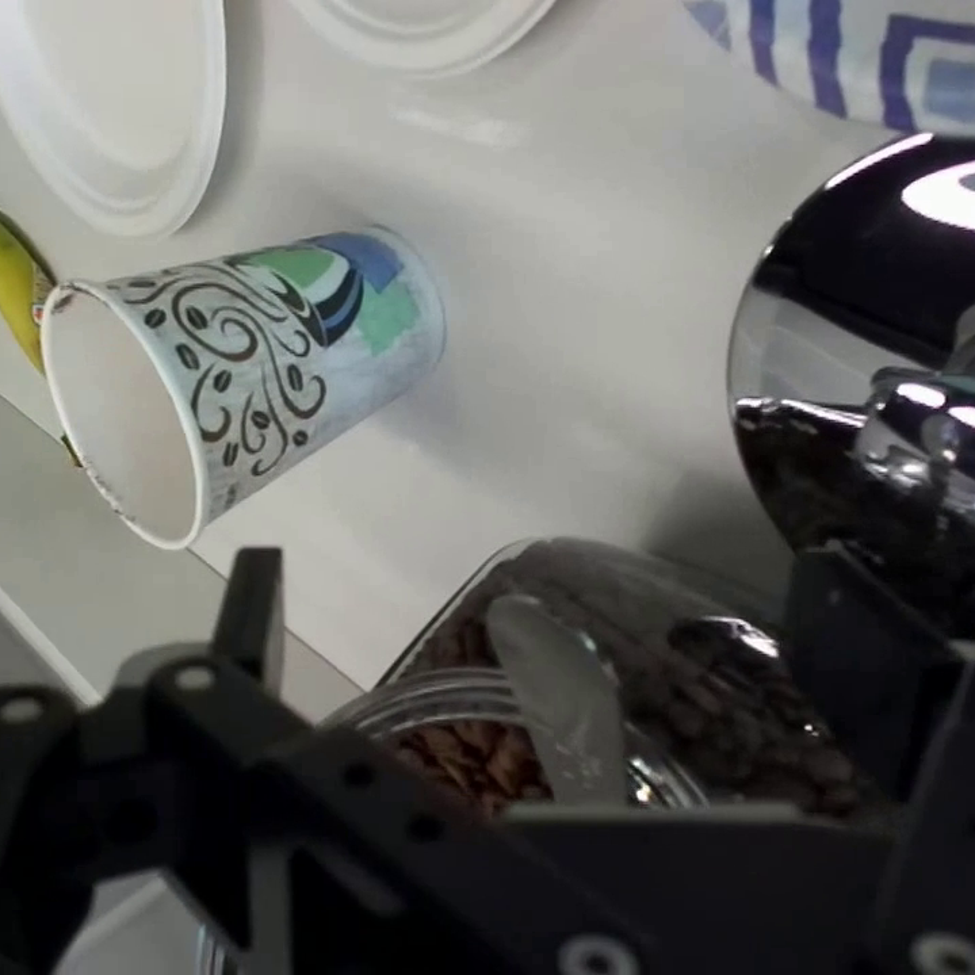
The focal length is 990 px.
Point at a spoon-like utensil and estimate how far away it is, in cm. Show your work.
Pixel: (558, 684)
Opposite edges: (522, 717), (618, 679)
Size in pixels = sqrt((618 - 522)^2 + (717 - 679)^2) = 103 px
Actual size: about 2.1 cm
Distance from the camera = focal length * actual size / size in pixels = 990 * 2.1 / 103 = 20.2 cm
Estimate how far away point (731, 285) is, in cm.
25.5
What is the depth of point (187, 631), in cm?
53.3
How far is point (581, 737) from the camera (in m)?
0.19
